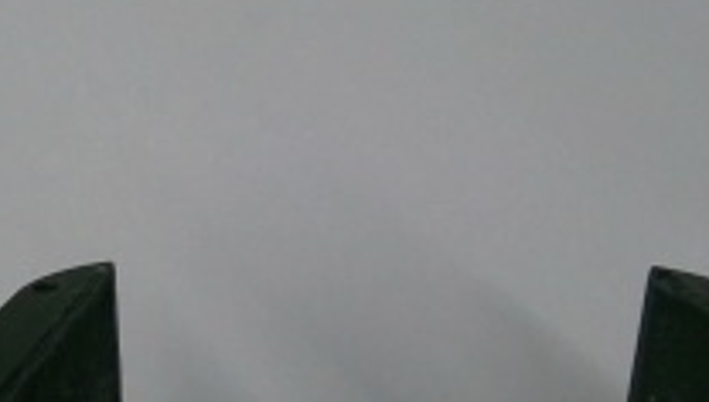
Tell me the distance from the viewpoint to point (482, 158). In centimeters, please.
18.8 centimeters

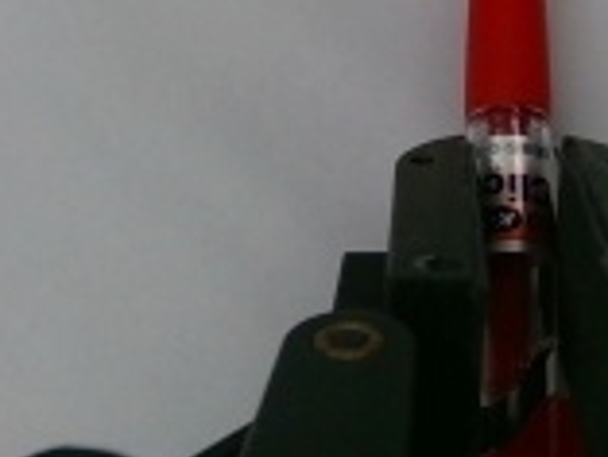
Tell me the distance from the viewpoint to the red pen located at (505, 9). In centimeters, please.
9.4 centimeters

